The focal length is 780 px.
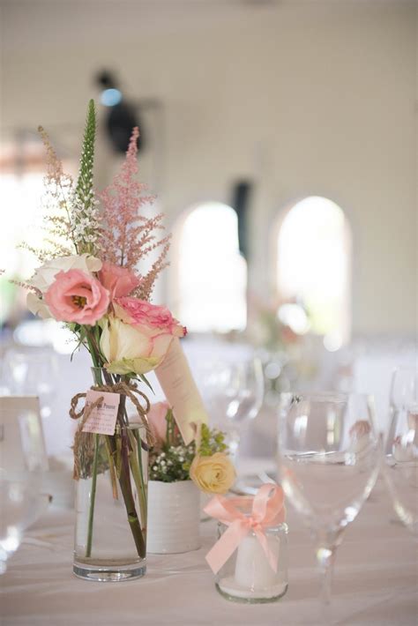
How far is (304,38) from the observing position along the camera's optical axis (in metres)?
8.60

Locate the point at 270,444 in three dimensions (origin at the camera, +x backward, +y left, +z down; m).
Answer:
(-2.09, -0.17, 0.36)

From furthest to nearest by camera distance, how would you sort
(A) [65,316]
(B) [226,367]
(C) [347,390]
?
(C) [347,390] > (B) [226,367] > (A) [65,316]

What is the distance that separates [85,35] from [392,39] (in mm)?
3499

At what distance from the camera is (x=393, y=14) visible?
8.44 m

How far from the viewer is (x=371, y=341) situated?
8391mm

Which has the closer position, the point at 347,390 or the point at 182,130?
the point at 347,390

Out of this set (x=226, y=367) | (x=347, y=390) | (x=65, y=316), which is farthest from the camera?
(x=347, y=390)

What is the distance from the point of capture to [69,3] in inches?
324

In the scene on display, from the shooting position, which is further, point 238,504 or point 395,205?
point 395,205

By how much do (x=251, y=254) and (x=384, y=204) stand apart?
60.9 inches

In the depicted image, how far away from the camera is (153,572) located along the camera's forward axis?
0.87 metres

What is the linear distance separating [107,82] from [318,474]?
26.1 ft

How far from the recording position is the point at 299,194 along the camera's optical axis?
8.59 meters

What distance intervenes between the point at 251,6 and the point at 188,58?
1.08m

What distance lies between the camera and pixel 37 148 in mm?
9562

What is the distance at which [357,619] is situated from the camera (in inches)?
29.7

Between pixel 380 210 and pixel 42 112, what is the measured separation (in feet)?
13.8

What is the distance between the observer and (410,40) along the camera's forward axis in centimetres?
845

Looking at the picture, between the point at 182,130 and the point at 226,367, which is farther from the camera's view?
the point at 182,130

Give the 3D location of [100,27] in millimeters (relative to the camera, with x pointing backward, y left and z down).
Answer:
(-8781, 1233, -3230)

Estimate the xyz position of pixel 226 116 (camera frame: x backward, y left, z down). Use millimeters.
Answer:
(-8805, -195, -2227)

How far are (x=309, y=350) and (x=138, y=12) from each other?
236 inches
